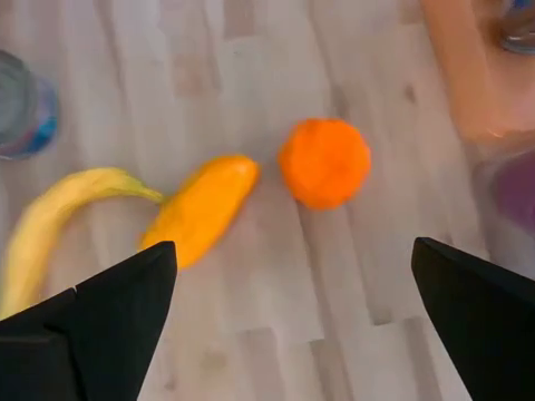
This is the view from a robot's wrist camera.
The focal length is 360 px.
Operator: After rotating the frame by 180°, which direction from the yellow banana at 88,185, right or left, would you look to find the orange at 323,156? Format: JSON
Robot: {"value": "left"}
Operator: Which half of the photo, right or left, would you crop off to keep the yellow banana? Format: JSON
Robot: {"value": "right"}
